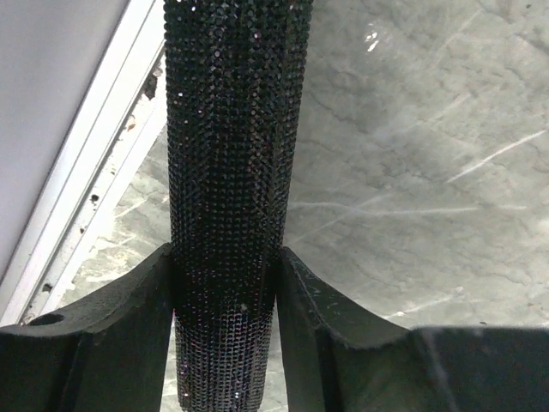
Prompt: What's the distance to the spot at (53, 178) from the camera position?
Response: 6.4 inches

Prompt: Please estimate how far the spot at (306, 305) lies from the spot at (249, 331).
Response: 1.8 inches

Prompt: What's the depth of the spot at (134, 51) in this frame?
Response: 5.3 inches

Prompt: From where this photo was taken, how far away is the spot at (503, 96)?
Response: 4.7 inches

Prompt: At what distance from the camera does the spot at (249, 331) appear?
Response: 4.9 inches

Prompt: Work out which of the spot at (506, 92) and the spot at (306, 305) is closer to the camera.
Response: the spot at (306, 305)

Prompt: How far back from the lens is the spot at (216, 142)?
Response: 3.7 inches

